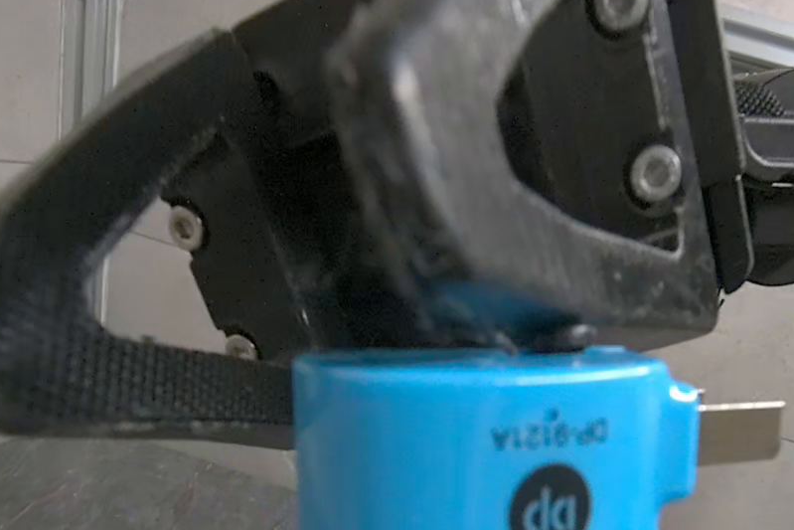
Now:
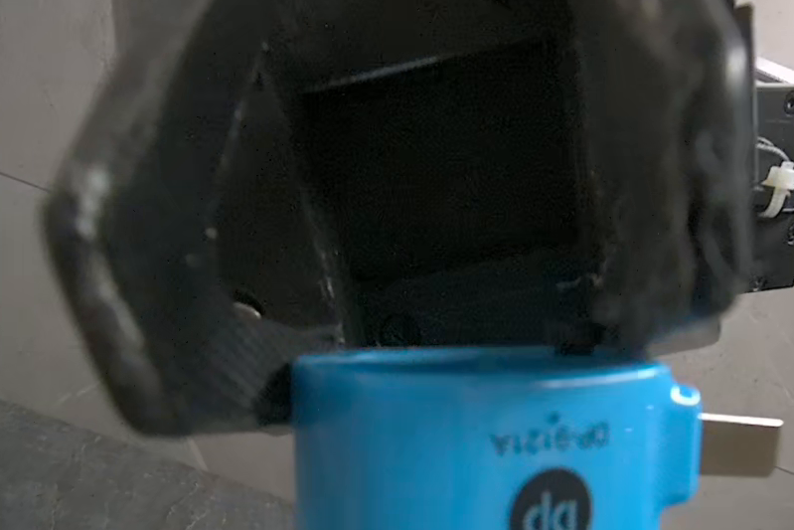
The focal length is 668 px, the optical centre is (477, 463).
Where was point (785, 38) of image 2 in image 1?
out of view
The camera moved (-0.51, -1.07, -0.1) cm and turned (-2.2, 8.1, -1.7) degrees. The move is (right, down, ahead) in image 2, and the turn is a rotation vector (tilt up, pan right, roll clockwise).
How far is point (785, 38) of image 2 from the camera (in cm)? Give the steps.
Match in image 1: out of view, so can't triangulate
Depth by eye ≈ 59.0 cm
